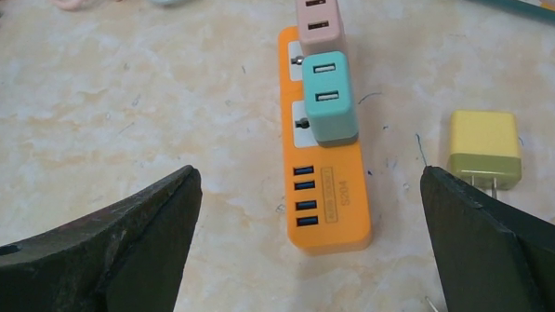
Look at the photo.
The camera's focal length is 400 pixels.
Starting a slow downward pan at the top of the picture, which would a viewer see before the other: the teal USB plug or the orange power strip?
The teal USB plug.
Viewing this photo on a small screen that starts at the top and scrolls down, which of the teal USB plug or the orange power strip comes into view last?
The orange power strip.
